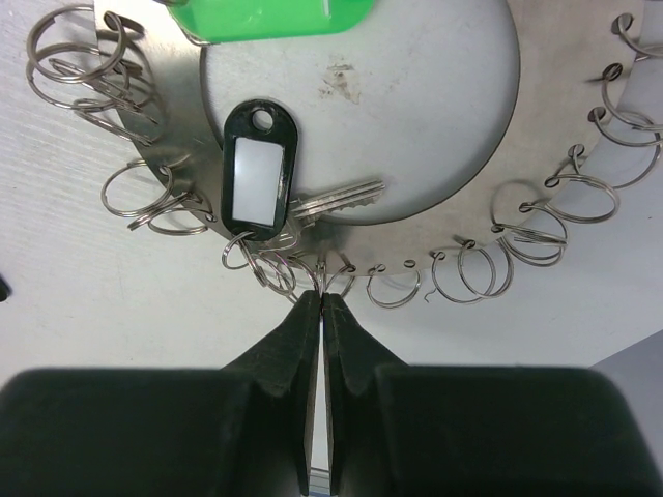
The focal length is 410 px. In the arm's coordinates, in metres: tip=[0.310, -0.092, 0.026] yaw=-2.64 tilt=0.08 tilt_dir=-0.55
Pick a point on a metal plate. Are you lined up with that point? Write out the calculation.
Metal plate: pixel (567, 41)
Where the gripper would land: (323, 267)
Offset right in the image ≈ 0.059 m
Offset up in the image ≈ 0.085 m
Image right, in the arm's axes = (cos(yaw), sin(yaw)) = (cos(-2.64), sin(-2.64)) = (-0.877, -0.481)
Image up, in the arm's axes = (-sin(yaw), cos(yaw)) = (0.481, -0.877)
Move = offset right × image right + offset up × image up = 0.059 × (-0.877, -0.481) + 0.085 × (0.481, -0.877) = (-0.011, -0.103) m
New position = tip + move = (0.310, -0.092) + (-0.011, -0.103) = (0.299, -0.195) m
Length of the move = √((-0.011)² + (-0.103)²) = 0.104 m
Lined up (within 0.02 m)? 0.104 ≥ 0.02, so no
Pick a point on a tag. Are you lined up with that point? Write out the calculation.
Tag: pixel (261, 139)
Where the gripper would land: (323, 267)
Offset right in the image ≈ -0.019 m
Offset up in the image ≈ 0.055 m
Image right, in the arm's axes = (cos(yaw), sin(yaw)) = (cos(-2.64), sin(-2.64)) = (-0.877, -0.481)
Image up, in the arm's axes = (-sin(yaw), cos(yaw)) = (0.481, -0.877)
Move = offset right × image right + offset up × image up = -0.019 × (-0.877, -0.481) + 0.055 × (0.481, -0.877) = (0.043, -0.039) m
New position = tip + move = (0.310, -0.092) + (0.043, -0.039) = (0.353, -0.131) m
Length of the move = √(0.043² + (-0.039)²) = 0.058 m
Lined up (within 0.02 m)? 0.058 ≥ 0.02, so no
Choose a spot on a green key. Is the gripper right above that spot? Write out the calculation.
Green key: pixel (214, 21)
Where the gripper would land: (323, 267)
Offset right in the image ≈ -0.026 m
Offset up in the image ≈ 0.088 m
Image right, in the arm's axes = (cos(yaw), sin(yaw)) = (cos(-2.64), sin(-2.64)) = (-0.877, -0.481)
Image up, in the arm's axes = (-sin(yaw), cos(yaw)) = (0.481, -0.877)
Move = offset right × image right + offset up × image up = -0.026 × (-0.877, -0.481) + 0.088 × (0.481, -0.877) = (0.065, -0.065) m
New position = tip + move = (0.310, -0.092) + (0.065, -0.065) = (0.375, -0.157) m
Length of the move = √(0.065² + (-0.065)²) = 0.092 m
Lined up (within 0.02 m)? 0.092 ≥ 0.02, so no
